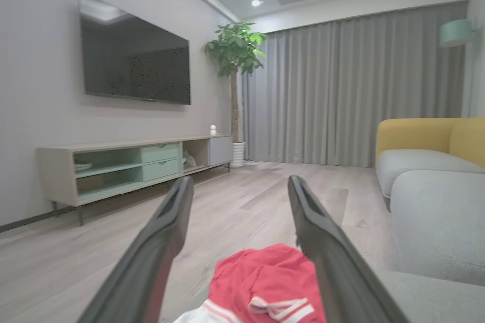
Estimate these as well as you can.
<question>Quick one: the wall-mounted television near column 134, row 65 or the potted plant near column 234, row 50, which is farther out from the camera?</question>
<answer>The potted plant is the farther one.</answer>
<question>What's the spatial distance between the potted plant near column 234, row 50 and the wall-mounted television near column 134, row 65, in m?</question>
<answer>Estimated: 1.478 meters.</answer>
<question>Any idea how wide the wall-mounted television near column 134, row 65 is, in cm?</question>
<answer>Around 72.9 centimeters, I'd say.</answer>
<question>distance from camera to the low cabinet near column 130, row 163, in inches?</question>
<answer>It's about 76.9 inches away.</answer>
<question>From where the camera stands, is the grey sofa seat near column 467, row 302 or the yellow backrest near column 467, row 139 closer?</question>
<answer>The grey sofa seat, I think.</answer>
